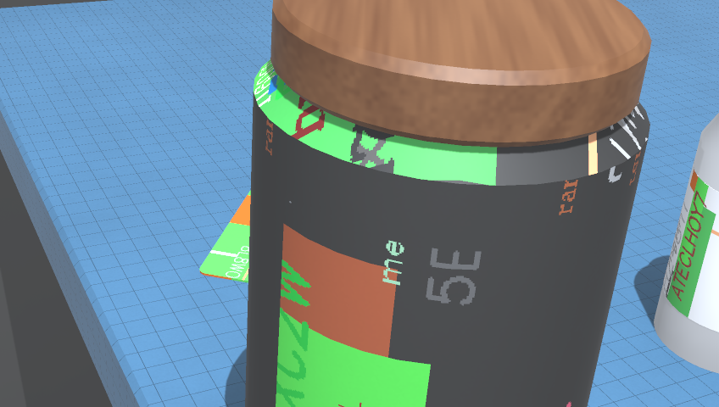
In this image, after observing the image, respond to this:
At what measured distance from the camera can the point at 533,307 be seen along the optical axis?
20.2 centimetres

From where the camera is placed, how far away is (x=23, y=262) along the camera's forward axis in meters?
0.671

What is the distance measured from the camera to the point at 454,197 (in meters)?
0.186

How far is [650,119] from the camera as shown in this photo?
51.5 centimetres

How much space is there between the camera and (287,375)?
223 millimetres

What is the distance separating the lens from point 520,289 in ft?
0.649

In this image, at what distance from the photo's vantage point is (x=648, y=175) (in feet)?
1.499

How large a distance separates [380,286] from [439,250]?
0.048ft

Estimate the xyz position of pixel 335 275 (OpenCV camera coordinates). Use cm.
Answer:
(-0.5, 1.4, 20.2)

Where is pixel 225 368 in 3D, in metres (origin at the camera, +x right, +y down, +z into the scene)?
(-0.041, 0.050, 0.313)

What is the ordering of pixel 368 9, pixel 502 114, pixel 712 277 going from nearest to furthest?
pixel 502 114 → pixel 368 9 → pixel 712 277

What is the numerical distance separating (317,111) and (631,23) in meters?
0.068

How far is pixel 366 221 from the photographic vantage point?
19.3cm

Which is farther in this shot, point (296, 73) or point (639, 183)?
point (639, 183)

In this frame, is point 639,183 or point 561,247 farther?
point 639,183

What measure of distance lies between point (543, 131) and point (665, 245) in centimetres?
23.4

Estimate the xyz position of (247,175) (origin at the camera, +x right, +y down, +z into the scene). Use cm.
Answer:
(-4.7, -1.1, 42.7)

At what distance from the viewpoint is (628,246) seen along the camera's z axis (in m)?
0.399

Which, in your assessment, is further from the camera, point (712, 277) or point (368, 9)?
point (712, 277)

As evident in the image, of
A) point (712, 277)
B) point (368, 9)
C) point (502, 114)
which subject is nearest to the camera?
point (502, 114)

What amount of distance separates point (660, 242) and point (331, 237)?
0.783 feet

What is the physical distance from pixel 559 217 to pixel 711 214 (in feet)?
0.456

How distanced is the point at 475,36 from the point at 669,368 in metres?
0.177
